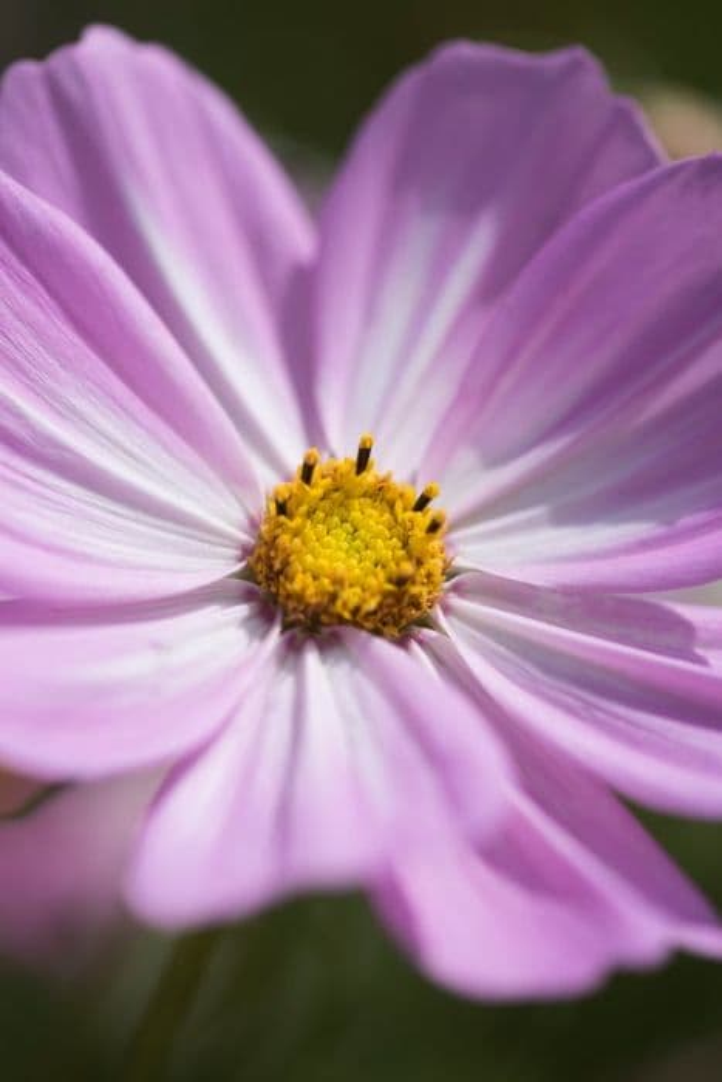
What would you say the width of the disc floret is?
around 1.4 cm
